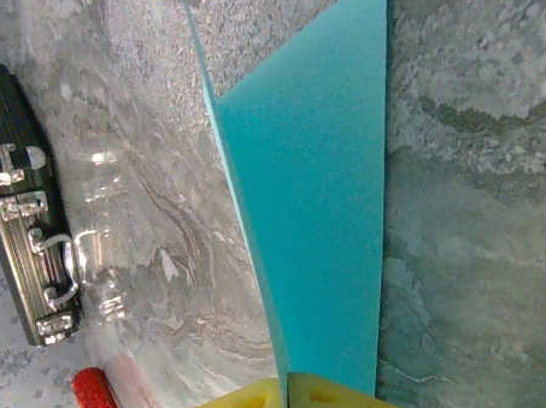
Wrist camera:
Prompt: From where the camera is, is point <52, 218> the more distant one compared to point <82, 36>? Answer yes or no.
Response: yes

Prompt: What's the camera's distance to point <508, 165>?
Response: About 7.8 cm.

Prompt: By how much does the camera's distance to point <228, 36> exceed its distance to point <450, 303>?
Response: By about 4.6 cm.

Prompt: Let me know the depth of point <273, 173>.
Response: Its depth is about 13.3 cm.

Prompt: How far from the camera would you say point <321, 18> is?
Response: Somewhere near 10.6 cm.

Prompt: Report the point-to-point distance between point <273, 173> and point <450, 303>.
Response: Around 6.0 cm.

